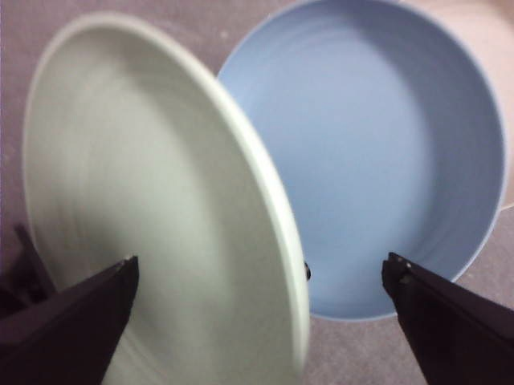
Tell the distance of the fingers tips to the blue plate at (372, 110).
14.2 cm
